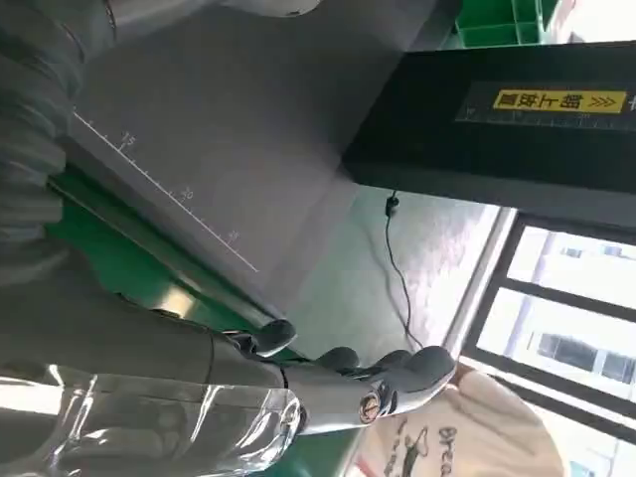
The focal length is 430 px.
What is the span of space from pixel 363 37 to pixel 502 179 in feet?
0.62

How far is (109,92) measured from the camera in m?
0.24

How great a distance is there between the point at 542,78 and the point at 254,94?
0.23 m

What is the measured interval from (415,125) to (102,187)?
0.25 m

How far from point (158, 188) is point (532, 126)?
0.27 m

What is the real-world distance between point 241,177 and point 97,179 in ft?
0.32

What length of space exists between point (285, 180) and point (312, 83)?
8.2 cm

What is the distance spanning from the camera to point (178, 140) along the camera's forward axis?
0.27 m

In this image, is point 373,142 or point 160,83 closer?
point 160,83

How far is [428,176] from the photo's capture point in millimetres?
347

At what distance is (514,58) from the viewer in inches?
14.36

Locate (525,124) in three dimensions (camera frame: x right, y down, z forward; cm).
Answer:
(15.9, -8.7, 31.7)

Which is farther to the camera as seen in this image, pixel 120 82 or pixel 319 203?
pixel 319 203

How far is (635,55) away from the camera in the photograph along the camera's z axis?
0.30 metres

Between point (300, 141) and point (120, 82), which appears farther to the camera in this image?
point (300, 141)

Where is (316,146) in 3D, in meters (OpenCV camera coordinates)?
(0.000, -0.080, 0.375)

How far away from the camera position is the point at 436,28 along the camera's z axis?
49.1cm

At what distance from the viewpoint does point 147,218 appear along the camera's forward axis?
27.9 centimetres

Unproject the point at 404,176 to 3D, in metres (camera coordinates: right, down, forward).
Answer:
(0.076, -0.054, 0.367)

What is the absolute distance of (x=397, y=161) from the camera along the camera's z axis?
0.36 meters

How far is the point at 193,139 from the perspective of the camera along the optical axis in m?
0.28
